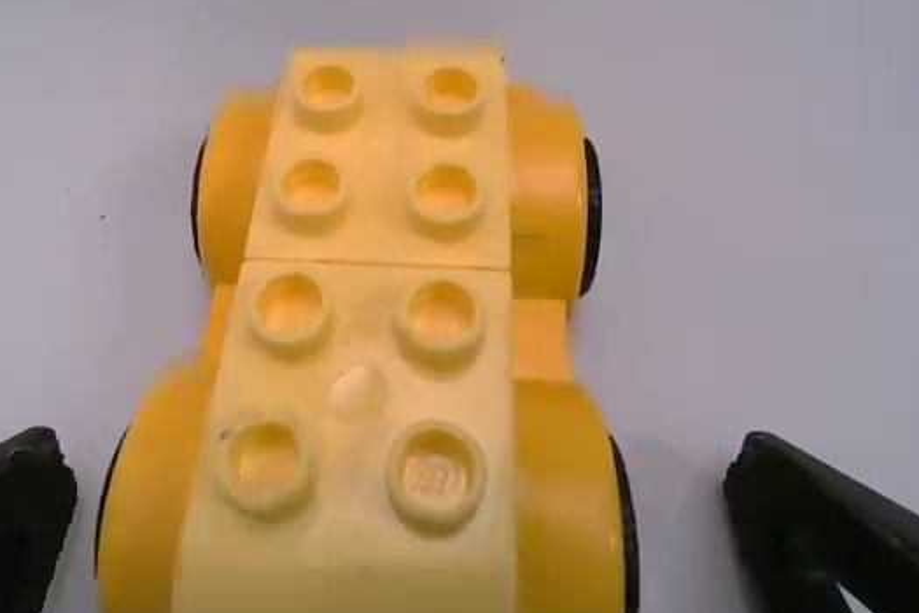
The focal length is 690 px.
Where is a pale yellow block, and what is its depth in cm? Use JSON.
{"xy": [352, 512], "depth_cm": 6.5}
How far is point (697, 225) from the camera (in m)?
0.127
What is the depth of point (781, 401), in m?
0.109
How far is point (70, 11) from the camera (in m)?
0.165
